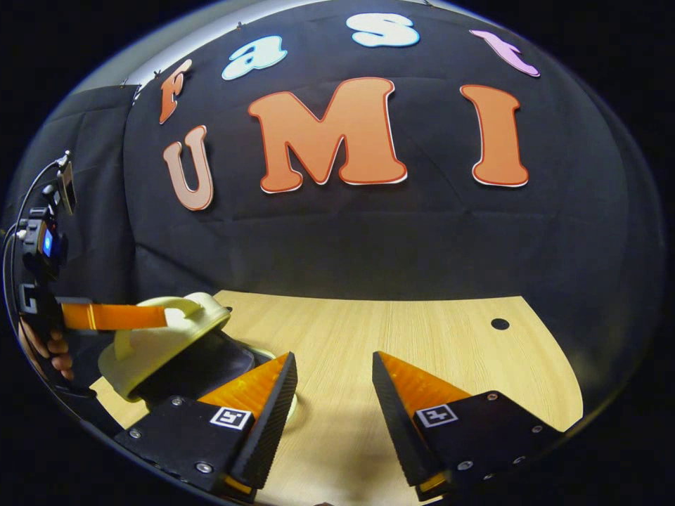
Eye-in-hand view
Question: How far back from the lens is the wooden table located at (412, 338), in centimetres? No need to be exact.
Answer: 49 centimetres.

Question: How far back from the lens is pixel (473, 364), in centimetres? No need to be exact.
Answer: 37 centimetres.

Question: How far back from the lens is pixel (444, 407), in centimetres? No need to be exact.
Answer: 7 centimetres.

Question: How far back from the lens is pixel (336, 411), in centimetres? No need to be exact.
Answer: 31 centimetres.

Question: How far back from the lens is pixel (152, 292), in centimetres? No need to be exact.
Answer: 71 centimetres.

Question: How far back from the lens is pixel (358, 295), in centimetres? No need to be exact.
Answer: 64 centimetres.

